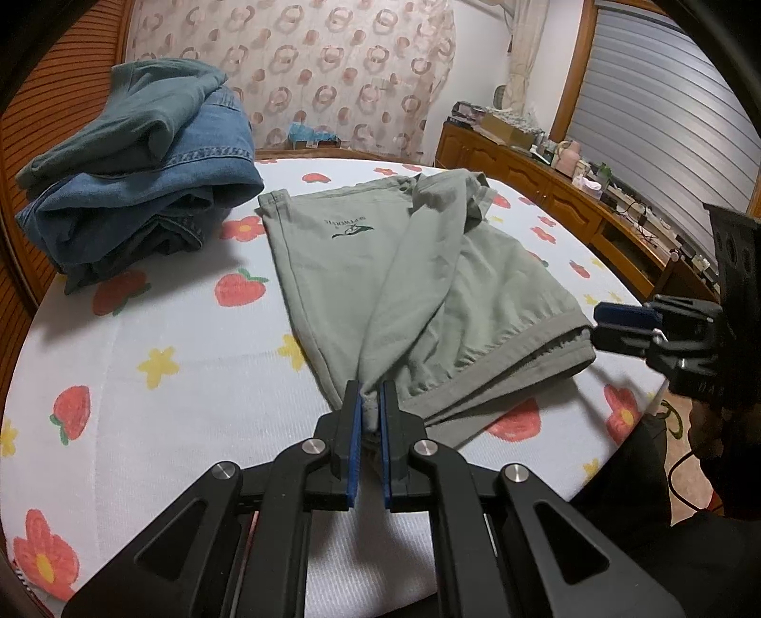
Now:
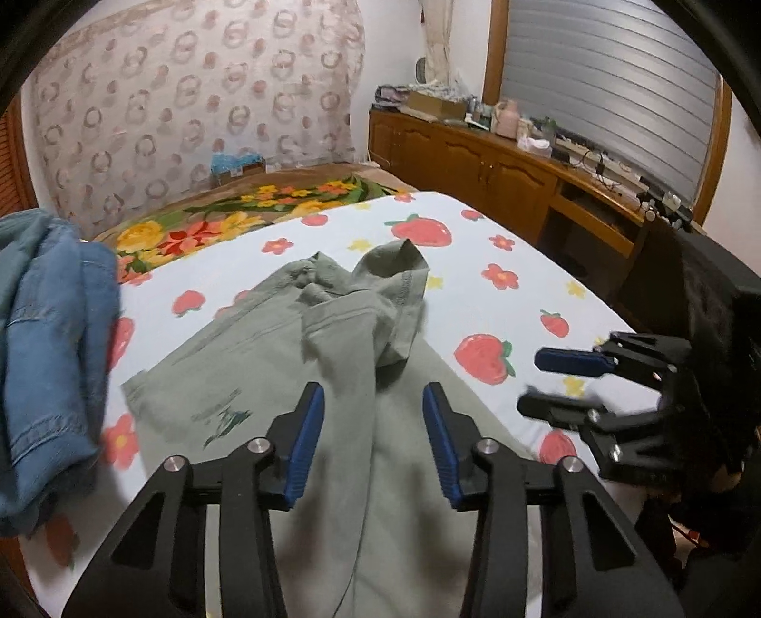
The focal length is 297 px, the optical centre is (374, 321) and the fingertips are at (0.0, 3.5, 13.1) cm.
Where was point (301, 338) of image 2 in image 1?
[408, 207]
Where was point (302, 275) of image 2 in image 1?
[407, 182]
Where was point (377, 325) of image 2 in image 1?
[469, 183]
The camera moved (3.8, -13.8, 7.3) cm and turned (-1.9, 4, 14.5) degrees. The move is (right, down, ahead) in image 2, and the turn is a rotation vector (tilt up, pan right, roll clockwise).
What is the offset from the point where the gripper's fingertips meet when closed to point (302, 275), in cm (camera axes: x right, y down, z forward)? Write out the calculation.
Same point in image 1: (407, 182)
Lens distortion: too large to triangulate
Estimated depth ≈ 24.9 cm
Right of the camera ≈ -6.2 cm
Down from the camera ≈ -4.0 cm
Offset = (right, down, depth) - fingertips = (-6.2, -4.0, 24.9) - (0.0, 3.5, 13.1) = (-6.2, -7.5, 11.8) cm
Between the fingers? no
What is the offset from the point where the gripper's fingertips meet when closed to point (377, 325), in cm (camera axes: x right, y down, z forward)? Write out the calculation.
Same point in image 1: (469, 183)
Lens distortion: too large to triangulate
Estimated depth ≈ 17.2 cm
Right of the camera = (x - centre x) * depth / focal length = (377 - 374) * 17.2 / 297 = 0.2 cm
Down from the camera = (y - centre y) * depth / focal length = (325 - 321) * 17.2 / 297 = 0.2 cm
Offset = (right, down, depth) - fingertips = (0.2, 0.2, 17.2) - (0.0, 3.5, 13.1) = (0.2, -3.3, 4.1) cm
Between the fingers? no
